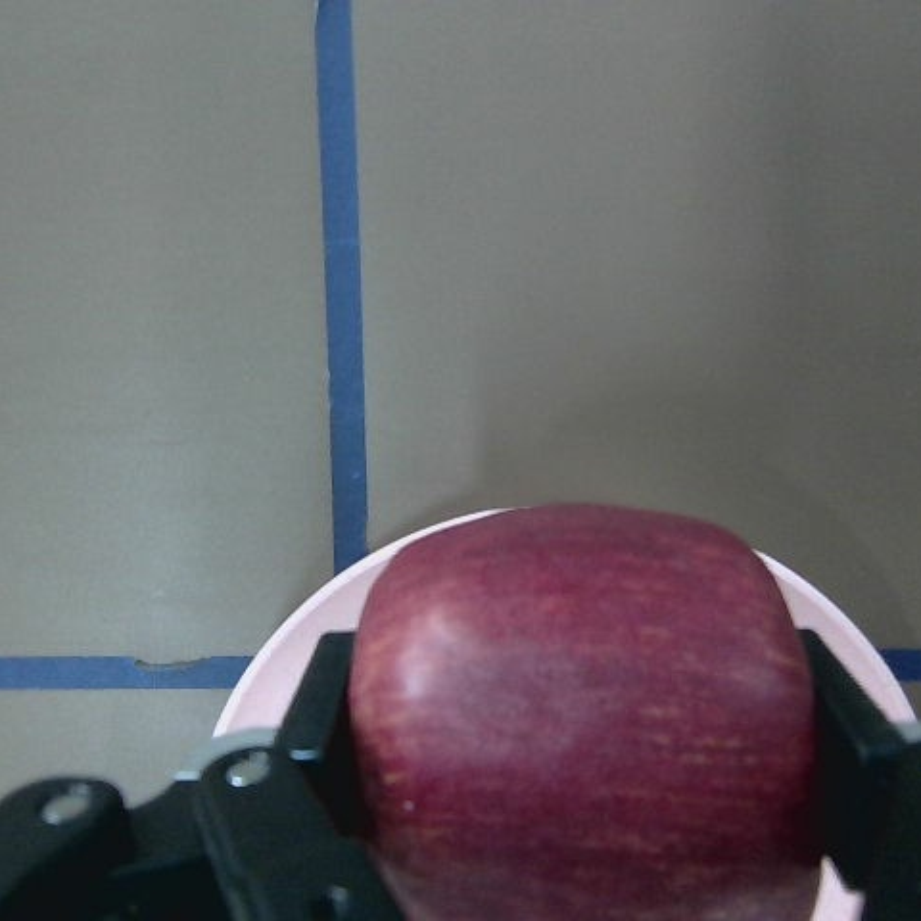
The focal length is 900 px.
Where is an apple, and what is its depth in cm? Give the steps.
Position in the image: (584, 728)
Endpoints: (352, 712), (812, 712)
Size in pixels = 812 - 352 = 460 px
Physical size ≈ 6.6 cm
Depth = focal length × physical size / size in pixels = 900 × 6.6 / 460 = 12.9 cm
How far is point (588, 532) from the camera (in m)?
0.140
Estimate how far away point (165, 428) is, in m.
0.252
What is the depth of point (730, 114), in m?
0.239
